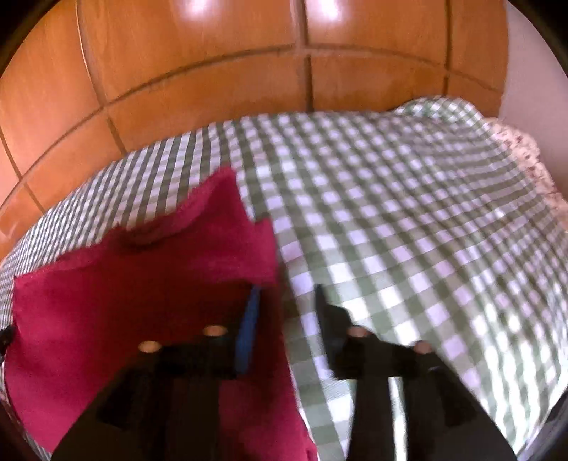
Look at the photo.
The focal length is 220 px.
**Depth to the spot at (x=348, y=251), please. Tell me briefly.**
16.5 centimeters.

**Let me know the depth of the spot at (x=375, y=304). Answer in a sentence.**
Its depth is about 13.5 centimeters.

**Between the spot at (x=467, y=191) and the spot at (x=138, y=278), what's the distance? Answer in a sentence.**
They're about 38.8 centimeters apart.

**is the spot at (x=138, y=278) more distant from the lens than the spot at (x=307, y=110)
True or false?**
false

**distance from camera to the spot at (x=386, y=184)? Answer in a sentence.**
The camera is 23.1 centimeters from the spot at (x=386, y=184).

**I'd like to know the distance between the spot at (x=348, y=251) and the spot at (x=307, y=110). Answer in a sentence.**
That's roughly 35.2 centimeters.

**So which is further, the spot at (x=232, y=417) or the spot at (x=467, y=191)? Answer in a sentence.**
The spot at (x=467, y=191) is further away.

